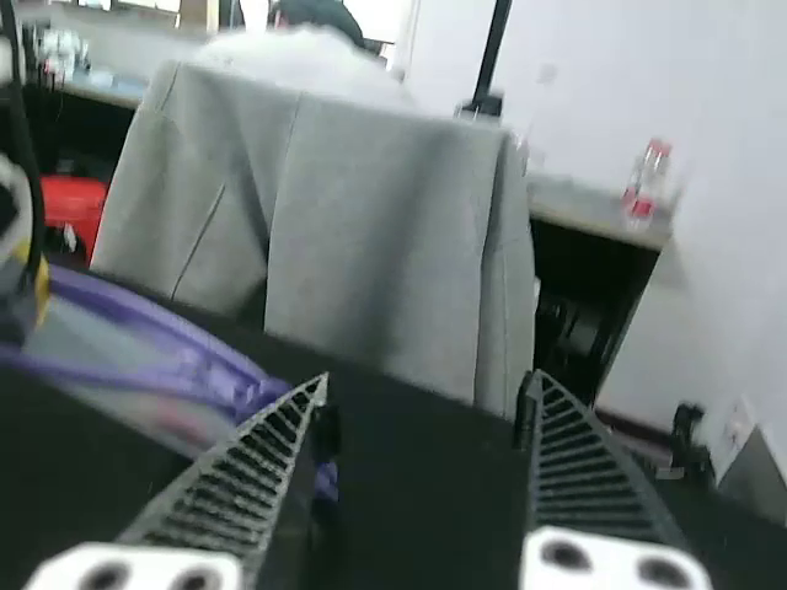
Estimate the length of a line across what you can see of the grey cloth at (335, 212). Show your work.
True size ~ 46.6 cm
Opposite edges: (128, 138), (533, 284)
Size in the image = sqrt((533 - 128)**2 + (284 - 138)**2) = 431 px
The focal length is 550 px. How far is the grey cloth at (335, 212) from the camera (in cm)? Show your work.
Distance = focal length * true size / size in the image = 550 * 46.6 / 431 = 59.5 cm
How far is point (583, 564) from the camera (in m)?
0.073
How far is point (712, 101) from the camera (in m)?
1.488
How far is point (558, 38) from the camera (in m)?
1.653
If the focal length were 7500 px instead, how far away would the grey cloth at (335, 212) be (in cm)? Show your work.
Distance = focal length * true size / size in the image = 7500 * 46.6 / 431 = 810.9 cm
